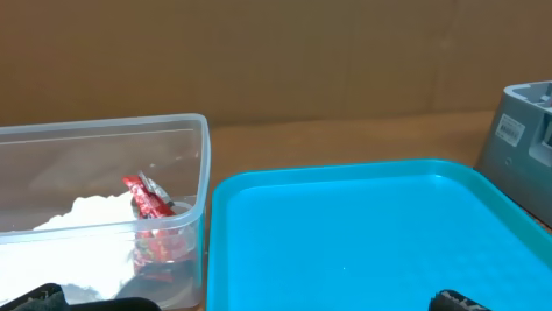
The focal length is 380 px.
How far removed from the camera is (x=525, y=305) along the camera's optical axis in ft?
0.975

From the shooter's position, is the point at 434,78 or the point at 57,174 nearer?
the point at 57,174

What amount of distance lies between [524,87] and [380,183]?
0.630 feet

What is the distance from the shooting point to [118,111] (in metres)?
0.605

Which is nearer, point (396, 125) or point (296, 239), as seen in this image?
point (296, 239)

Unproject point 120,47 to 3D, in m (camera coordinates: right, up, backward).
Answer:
(-0.233, 0.162, -0.556)

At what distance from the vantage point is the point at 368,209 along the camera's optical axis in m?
0.411

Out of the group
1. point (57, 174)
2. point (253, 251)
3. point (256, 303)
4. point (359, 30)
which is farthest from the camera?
point (359, 30)

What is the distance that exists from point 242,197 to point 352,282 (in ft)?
0.537

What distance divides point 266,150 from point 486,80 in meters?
0.382

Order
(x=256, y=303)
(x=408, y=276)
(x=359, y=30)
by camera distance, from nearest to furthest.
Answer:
1. (x=256, y=303)
2. (x=408, y=276)
3. (x=359, y=30)

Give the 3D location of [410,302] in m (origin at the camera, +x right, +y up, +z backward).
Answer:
(0.105, -0.116, -0.300)

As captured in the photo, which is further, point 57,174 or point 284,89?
point 284,89

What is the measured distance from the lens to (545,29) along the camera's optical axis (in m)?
0.603

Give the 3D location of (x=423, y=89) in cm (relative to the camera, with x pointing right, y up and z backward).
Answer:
(23.7, 10.7, -63.2)

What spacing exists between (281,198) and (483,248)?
20.2cm

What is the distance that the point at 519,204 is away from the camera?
1.380 ft

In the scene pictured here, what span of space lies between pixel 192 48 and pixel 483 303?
0.479 meters

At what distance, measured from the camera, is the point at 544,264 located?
13.19 inches

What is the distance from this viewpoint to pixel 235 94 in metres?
0.608

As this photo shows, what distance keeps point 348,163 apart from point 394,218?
0.125 meters

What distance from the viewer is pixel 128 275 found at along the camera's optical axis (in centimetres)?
25.7

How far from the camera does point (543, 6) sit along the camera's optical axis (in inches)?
23.06
